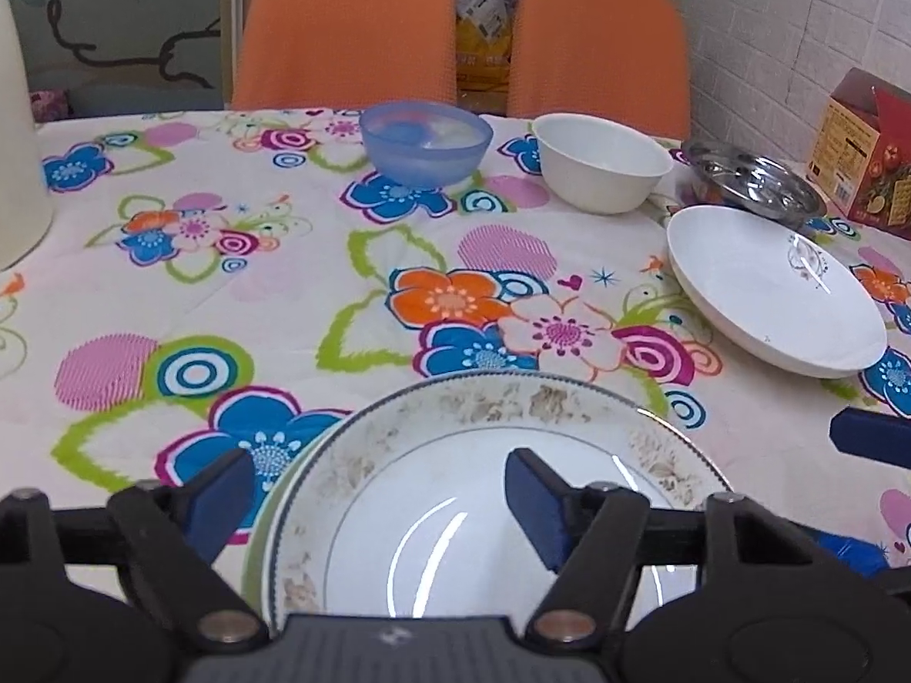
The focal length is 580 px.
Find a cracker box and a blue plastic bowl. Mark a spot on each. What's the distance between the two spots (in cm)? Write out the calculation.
Cracker box: at (875, 160), depth ≈ 44.8 cm
Blue plastic bowl: at (422, 128), depth ≈ 45.8 cm
Offset across the image ≈ 50.0 cm
Depth offset = 45.8 - 44.8 = 1.0 cm
Distance = √(offset across the image² + depth offset²) = √(50.0² + 1.0²) = 50.0 cm
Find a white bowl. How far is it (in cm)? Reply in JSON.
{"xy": [584, 177], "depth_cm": 38.9}
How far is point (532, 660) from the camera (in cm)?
5.4
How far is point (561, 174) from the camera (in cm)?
40.3
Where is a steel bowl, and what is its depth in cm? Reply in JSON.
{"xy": [760, 184], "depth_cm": 45.2}
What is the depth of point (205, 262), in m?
0.334
